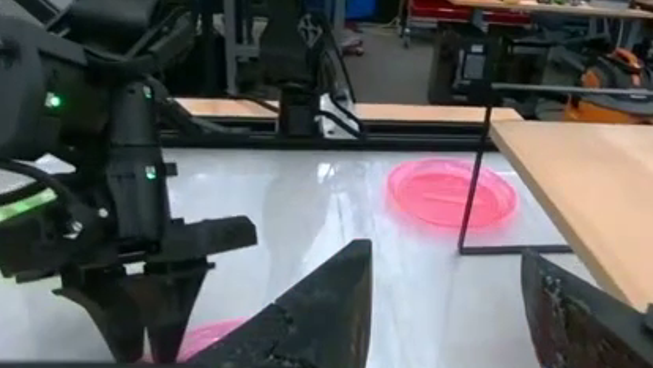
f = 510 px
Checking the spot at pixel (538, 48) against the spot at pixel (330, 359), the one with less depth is the spot at pixel (330, 359).
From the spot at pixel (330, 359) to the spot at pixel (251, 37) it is 3.14 m.
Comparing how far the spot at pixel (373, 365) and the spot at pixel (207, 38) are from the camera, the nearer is the spot at pixel (373, 365).
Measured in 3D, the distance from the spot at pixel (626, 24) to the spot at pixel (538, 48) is 0.89 m.
